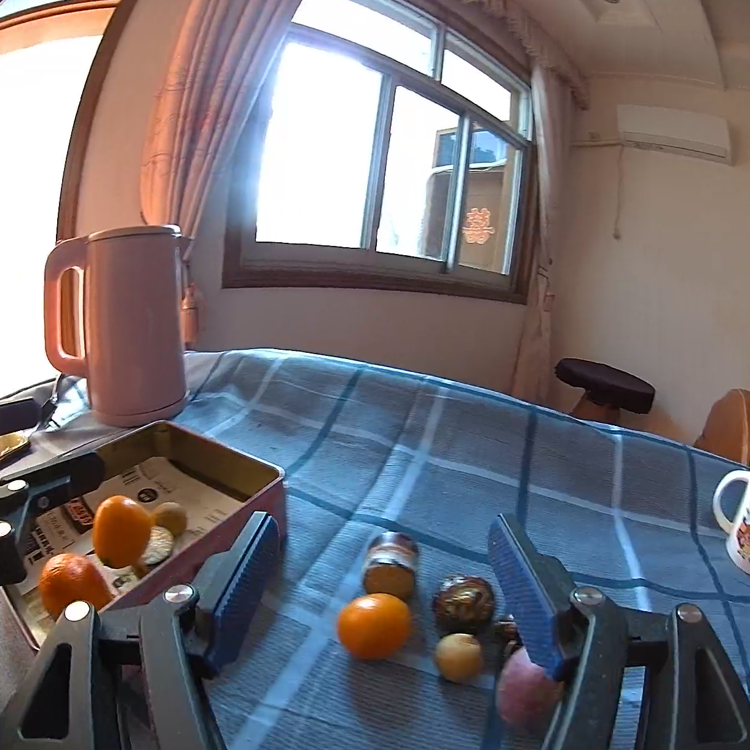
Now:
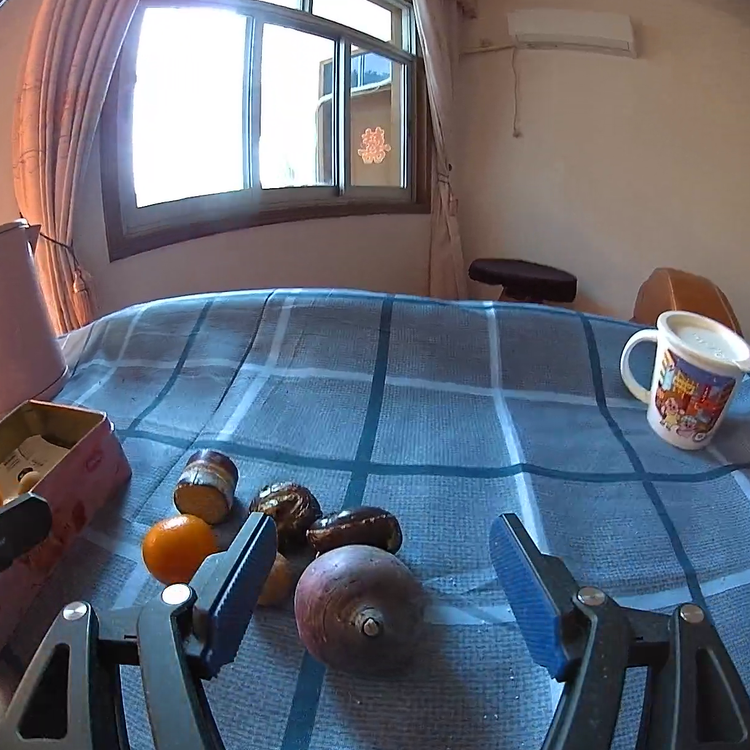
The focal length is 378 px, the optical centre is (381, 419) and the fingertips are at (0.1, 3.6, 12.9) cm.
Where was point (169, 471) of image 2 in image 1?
[333, 539]
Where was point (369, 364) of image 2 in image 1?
[515, 470]
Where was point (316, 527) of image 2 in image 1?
[505, 620]
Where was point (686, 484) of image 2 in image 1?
out of view
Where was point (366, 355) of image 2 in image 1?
[512, 460]
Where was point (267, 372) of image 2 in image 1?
[421, 458]
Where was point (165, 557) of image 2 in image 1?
[366, 635]
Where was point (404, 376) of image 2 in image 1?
[543, 486]
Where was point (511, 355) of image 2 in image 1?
[630, 479]
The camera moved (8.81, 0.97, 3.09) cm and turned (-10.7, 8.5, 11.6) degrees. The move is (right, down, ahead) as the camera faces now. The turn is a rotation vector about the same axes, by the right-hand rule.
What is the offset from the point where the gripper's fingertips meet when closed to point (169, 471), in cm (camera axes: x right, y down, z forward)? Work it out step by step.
Same point in image 1: (333, 539)
Lens distortion: too large to triangulate
Depth by eye ≈ 23.2 cm
Right of the camera ≈ -14.8 cm
Down from the camera ≈ 3.7 cm
From the fingertips = (right, down, depth) − fingertips = (-14.8, 3.7, 23.2) − (0.1, 3.6, 12.9) = (-14.9, 0.1, 10.3) cm
Between the fingers? no
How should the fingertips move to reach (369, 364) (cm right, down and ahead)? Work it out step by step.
Same point in image 1: (515, 470)
Lens distortion: too large to triangulate
Depth by eye ≈ 33.3 cm
Right of the camera = (x − centre x) × depth / focal length = (369 − 381) × 33.3 / 378 = -1.1 cm
Down from the camera = (y − centre y) × depth / focal length = (364 − 419) × 33.3 / 378 = -4.8 cm
From the fingertips = (right, down, depth) − fingertips = (-1.1, -4.8, 33.3) − (0.1, 3.6, 12.9) = (-1.2, -8.4, 20.4) cm
Between the fingers? no
